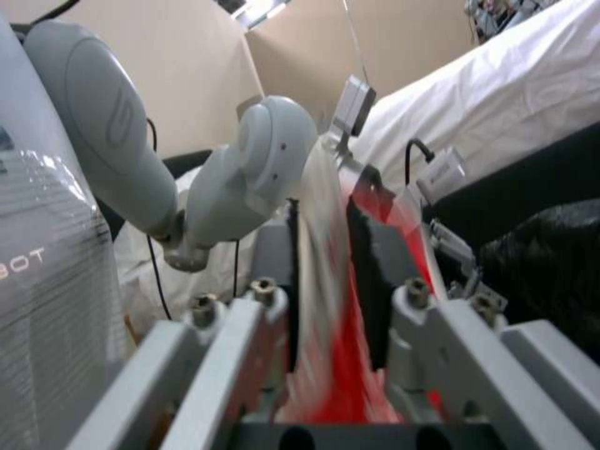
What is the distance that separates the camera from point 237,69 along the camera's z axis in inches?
121.09

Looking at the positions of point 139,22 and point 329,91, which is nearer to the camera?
point 139,22

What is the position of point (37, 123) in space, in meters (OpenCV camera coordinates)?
(-0.148, -0.043, 0.169)

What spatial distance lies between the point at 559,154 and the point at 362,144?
45.5 centimetres

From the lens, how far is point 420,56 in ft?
10.01

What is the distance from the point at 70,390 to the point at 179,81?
7.231 ft

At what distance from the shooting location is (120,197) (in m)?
0.37

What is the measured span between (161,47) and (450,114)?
6.283 ft

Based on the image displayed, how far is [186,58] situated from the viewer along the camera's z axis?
2213 mm

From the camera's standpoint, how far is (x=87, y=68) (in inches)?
11.55

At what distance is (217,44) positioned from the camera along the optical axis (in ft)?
9.15

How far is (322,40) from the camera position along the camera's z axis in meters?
3.38

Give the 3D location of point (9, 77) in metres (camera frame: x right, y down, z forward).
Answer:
(-0.159, -0.061, 0.165)

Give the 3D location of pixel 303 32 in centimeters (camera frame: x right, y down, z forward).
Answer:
(2.8, -164.9, 343.9)

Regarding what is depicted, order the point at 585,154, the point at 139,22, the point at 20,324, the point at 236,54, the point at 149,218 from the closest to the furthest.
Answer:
the point at 20,324 → the point at 149,218 → the point at 585,154 → the point at 139,22 → the point at 236,54

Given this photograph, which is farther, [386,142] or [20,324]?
[386,142]

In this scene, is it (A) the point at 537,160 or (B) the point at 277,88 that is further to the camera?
(B) the point at 277,88

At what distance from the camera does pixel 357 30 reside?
325.0 cm

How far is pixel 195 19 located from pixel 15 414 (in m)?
2.80

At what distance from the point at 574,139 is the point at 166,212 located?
0.88 m

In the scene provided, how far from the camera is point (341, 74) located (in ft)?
10.97

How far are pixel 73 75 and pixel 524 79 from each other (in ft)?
2.71

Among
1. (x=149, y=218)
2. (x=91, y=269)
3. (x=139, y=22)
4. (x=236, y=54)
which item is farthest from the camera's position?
(x=236, y=54)
